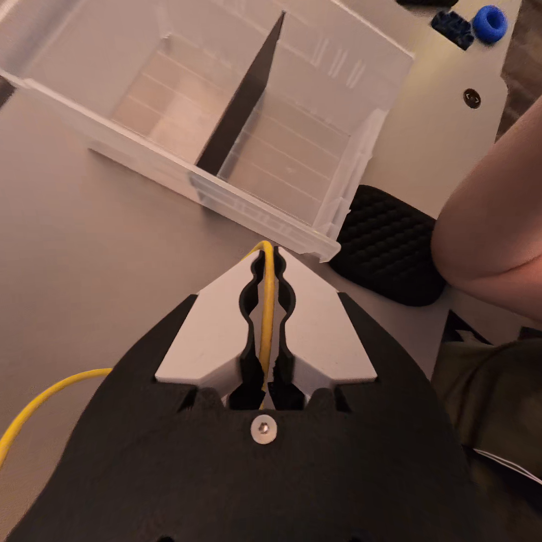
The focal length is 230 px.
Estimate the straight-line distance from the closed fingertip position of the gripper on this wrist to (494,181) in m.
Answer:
0.184

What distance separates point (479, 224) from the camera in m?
0.204

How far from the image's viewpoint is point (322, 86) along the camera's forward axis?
0.273 m

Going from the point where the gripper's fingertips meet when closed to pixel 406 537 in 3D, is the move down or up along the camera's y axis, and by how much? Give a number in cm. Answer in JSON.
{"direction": "down", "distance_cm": 5.8}

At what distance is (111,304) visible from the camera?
234 mm

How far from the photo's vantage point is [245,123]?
286mm

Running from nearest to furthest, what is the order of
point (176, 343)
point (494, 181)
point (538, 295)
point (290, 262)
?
point (176, 343), point (290, 262), point (494, 181), point (538, 295)

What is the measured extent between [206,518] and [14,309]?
0.293m

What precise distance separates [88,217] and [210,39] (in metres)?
0.253

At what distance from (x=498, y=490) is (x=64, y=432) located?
0.476 m

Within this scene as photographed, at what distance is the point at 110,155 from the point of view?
234 mm

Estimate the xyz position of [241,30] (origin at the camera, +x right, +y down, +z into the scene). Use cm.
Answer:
(-3.3, -26.8, 25.4)

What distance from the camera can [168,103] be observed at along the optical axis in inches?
10.56

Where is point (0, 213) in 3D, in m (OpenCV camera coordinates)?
(-0.264, -0.056, 0.222)

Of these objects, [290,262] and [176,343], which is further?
[290,262]

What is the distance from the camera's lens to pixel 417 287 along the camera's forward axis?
0.293 metres

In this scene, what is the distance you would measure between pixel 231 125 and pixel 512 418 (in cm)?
47.4

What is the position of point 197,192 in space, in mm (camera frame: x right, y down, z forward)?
(-72, -77, 222)

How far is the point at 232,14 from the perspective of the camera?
0.244m

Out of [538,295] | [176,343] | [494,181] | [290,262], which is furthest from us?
[538,295]

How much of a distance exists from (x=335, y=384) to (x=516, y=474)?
0.380m

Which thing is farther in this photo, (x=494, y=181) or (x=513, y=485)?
(x=513, y=485)

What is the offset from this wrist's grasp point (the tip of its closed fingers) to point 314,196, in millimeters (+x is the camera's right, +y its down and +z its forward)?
(57, -83, 143)

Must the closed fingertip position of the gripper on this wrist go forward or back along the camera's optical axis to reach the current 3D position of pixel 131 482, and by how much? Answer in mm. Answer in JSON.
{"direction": "back", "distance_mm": 110}

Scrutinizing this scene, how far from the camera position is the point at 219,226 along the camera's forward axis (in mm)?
267

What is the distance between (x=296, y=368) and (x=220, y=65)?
0.368 m
